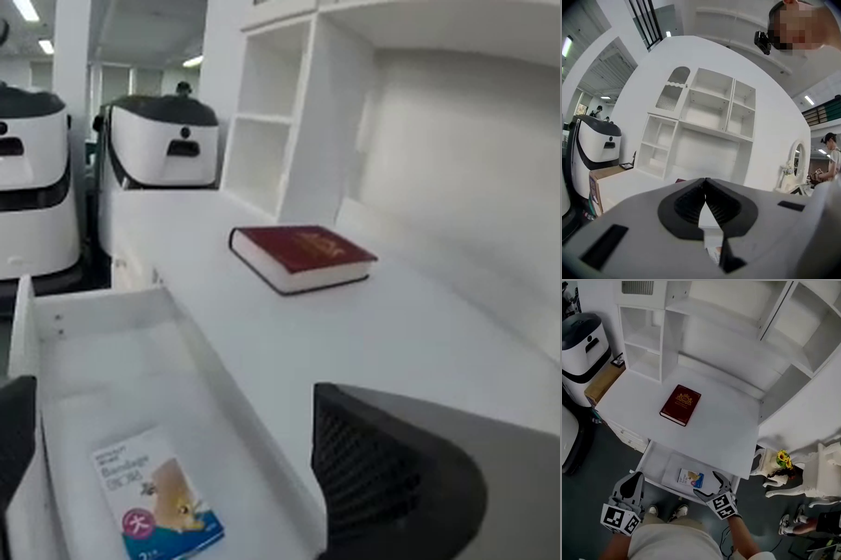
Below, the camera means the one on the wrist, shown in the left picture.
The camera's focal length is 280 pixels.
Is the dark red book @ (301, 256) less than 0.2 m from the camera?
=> no
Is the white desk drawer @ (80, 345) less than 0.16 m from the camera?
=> no
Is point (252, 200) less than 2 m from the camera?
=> yes
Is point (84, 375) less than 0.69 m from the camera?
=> yes
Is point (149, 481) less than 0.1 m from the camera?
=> no
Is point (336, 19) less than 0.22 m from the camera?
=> no
